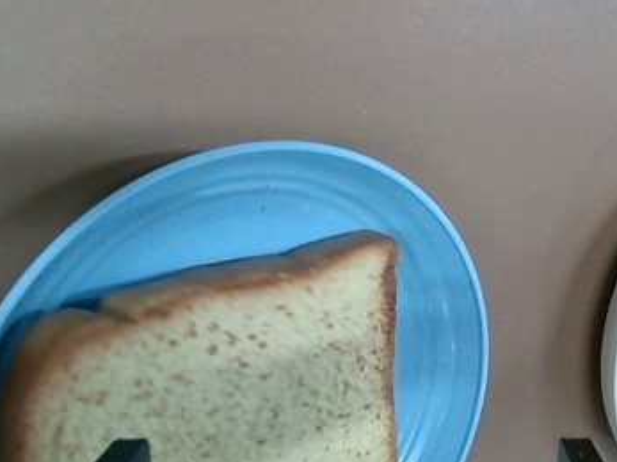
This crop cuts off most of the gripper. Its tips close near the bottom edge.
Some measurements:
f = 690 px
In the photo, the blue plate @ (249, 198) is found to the left of the gripper.
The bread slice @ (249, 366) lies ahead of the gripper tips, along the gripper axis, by 7 cm.
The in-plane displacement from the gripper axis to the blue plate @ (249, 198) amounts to 4 cm to the left and 5 cm up.
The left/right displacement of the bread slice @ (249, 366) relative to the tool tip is 4 cm to the left.
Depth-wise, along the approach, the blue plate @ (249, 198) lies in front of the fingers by 9 cm.
